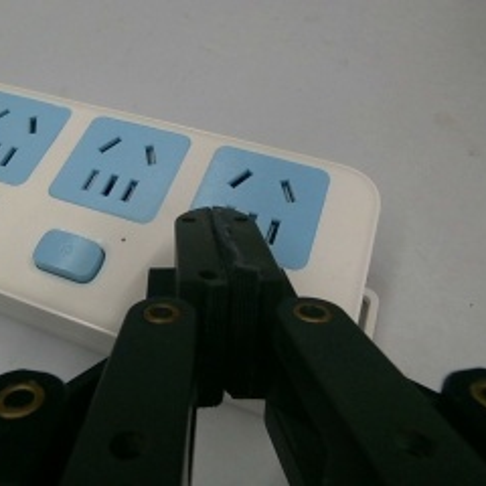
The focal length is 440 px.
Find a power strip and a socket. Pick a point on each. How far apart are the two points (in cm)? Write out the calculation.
Power strip: at (11, 191), depth ≈ 13.1 cm
Socket: at (256, 183), depth ≈ 12.5 cm
Offset across the image ≈ 7.2 cm
Depth offset = 13.1 − 12.5 = 0.6 cm
Straight-line distance = √(offset across the image² + depth offset²) = √(7.2² + 0.6²) = 7.2 cm
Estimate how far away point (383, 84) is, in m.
0.181
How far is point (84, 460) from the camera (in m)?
0.048
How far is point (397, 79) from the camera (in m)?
0.181
